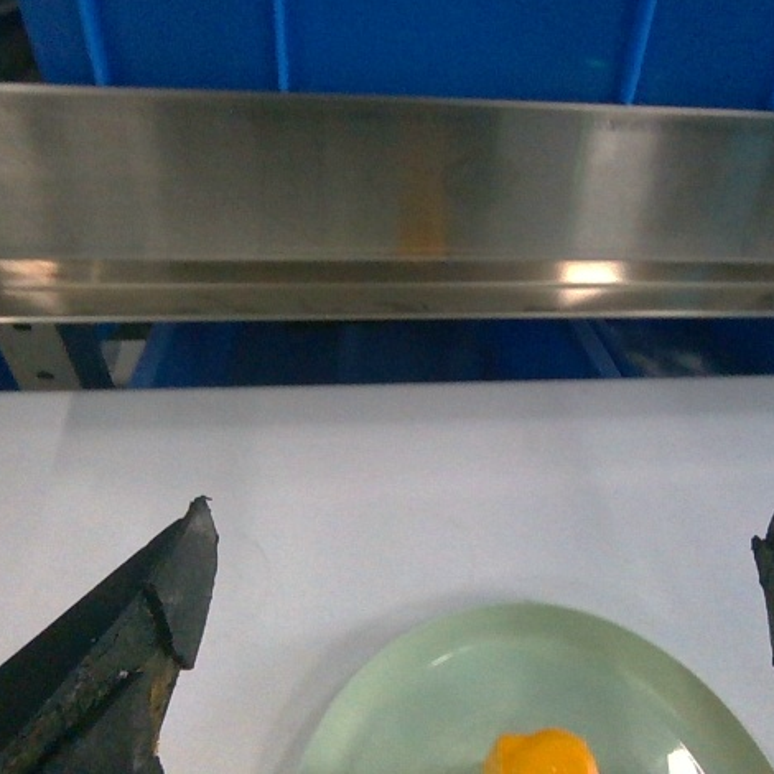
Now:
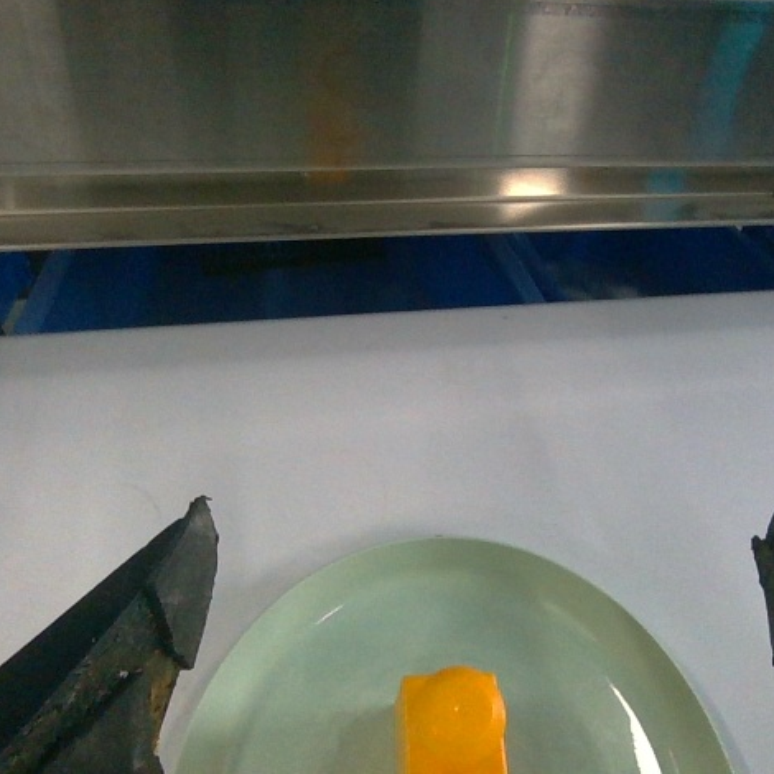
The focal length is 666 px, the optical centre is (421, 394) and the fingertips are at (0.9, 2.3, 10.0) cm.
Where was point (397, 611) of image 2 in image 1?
[486, 673]
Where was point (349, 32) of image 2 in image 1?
[431, 145]
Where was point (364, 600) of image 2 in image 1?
[455, 660]
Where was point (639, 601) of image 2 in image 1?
[715, 674]
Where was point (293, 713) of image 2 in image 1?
[389, 765]
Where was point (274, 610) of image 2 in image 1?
[370, 665]
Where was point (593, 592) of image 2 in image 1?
[671, 663]
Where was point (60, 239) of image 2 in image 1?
[165, 312]
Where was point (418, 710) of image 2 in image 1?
[514, 768]
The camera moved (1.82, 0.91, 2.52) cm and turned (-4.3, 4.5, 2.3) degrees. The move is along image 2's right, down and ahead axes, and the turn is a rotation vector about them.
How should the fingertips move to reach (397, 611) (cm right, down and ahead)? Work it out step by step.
In image 1: (486, 673)
Lens distortion: small
Without the rotation = (486, 673) rotated by (4.3, -4.5, -2.3) degrees = (442, 613)
Parallax in x = 442 − 397 = 45 px
Pixels from centre = 442 − 421 = 21 px
Depth = (focal length × move right − pixels from centre × move ahead) / parallax = (666 × 1.82 − 21 × 2.52) / 45 = (1212.12 − 52.92) / 45 = 1159.2 / 45 = 25.8 cm
Right of the camera = (x − centre x) × depth / focal length = (397 − 421) × 25.8 / 666 = -0.9 cm
Down from the camera = (y − centre y) × depth / focal length = (611 − 394) × 25.8 / 666 = 8.4 cm
From the fingertips = (right, down, depth) − fingertips = (-0.9, 8.4, 25.8) − (0.9, 2.3, 10.0) = (-1.8, 6.1, 15.8) cm
Between the fingers? no
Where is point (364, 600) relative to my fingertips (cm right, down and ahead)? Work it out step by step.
In image 1: (455, 660)
Lens distortion: small
Without the rotation = (455, 660) rotated by (4.3, -4.5, -2.3) degrees = (412, 603)
Parallax in x = 412 − 364 = 48 px
Pixels from centre = 412 − 421 = -9 px
Depth = (focal length × move right − pixels from centre × move ahead) / parallax = (666 × 1.82 − (-9) × 2.52) / 48 = (1212.12 − (-22.68)) / 48 = 1234.8 / 48 = 25.7 cm
Right of the camera = (x − centre x) × depth / focal length = (364 − 421) × 25.7 / 666 = -2.2 cm
Down from the camera = (y − centre y) × depth / focal length = (600 − 394) × 25.7 / 666 = 7.9 cm
From the fingertips = (right, down, depth) − fingertips = (-2.2, 7.9, 25.7) − (0.9, 2.3, 10.0) = (-3.1, 5.6, 15.7) cm
Between the fingers? no
